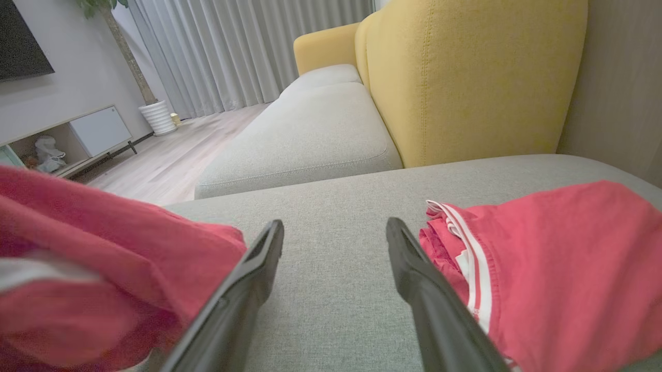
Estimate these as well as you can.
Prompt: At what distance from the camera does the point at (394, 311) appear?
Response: Roughly 0.7 ft from the viewpoint.

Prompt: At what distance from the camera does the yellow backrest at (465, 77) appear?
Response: Roughly 1.5 ft from the viewpoint.

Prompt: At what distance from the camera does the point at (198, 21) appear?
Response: Roughly 10.4 ft from the viewpoint.

